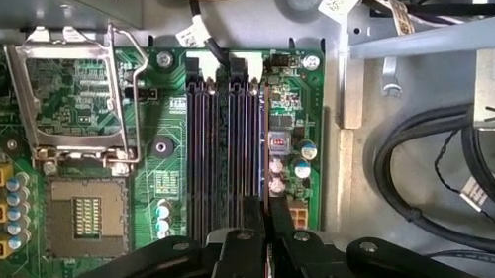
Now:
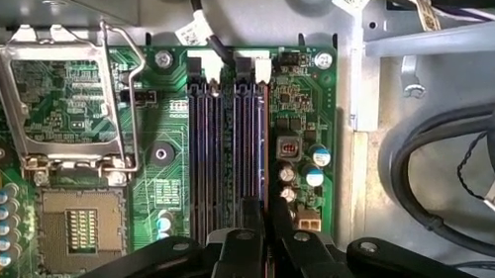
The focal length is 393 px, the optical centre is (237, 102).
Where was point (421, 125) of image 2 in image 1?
[402, 123]
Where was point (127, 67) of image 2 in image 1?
[131, 67]
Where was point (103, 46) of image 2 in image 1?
[110, 47]
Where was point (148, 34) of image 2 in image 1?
[150, 36]
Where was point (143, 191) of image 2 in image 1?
[143, 181]
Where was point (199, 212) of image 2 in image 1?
[195, 201]
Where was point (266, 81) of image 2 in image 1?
[258, 81]
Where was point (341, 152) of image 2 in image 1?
[327, 148]
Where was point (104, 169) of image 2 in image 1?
[108, 160]
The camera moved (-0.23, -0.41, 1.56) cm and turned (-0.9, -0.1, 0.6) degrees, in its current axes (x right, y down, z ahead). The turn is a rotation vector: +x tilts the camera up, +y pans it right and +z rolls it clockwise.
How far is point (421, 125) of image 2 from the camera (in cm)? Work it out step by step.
Match in image 1: (402, 123)
Lens distortion: small
Corrected for the turn = (402, 123) rotated by (0.9, 0.1, -0.6) degrees = (403, 115)
Disparity in x = 403 - 421 = -18 px
Pixels from centre = 403 - 237 = 166 px
Depth = (focal length * move right - pixels from centre * move ahead) / disparity = (393 * (-0.23) - 166 * 1.56) / (-18) = (-90.39 - 258.96) / (-18) = -349.35 / (-18) = 19.4 cm
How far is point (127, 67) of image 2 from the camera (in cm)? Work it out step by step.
Match in image 1: (131, 67)
Lens distortion: small
Corrected for the turn = (131, 67) rotated by (0.9, 0.1, -0.6) degrees = (131, 62)
Disparity in y = 62 - 67 = -5 px, too small to triangulate
Estimated depth: about 17.1 cm
